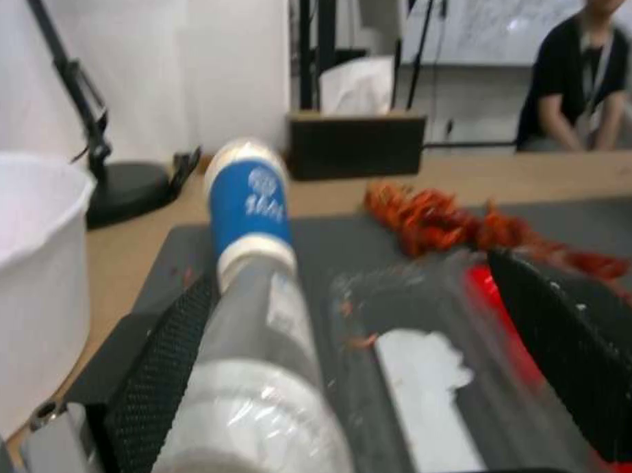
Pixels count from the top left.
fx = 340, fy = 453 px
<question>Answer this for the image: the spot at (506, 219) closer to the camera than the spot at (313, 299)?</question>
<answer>No.</answer>
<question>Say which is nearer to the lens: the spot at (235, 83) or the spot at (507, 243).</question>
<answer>The spot at (507, 243).</answer>
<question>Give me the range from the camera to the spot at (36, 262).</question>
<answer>178 mm.</answer>
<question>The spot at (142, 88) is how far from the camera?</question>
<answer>570 mm.</answer>
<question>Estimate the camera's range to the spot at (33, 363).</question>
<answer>194 mm.</answer>
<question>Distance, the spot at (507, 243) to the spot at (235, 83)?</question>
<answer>440 mm.</answer>
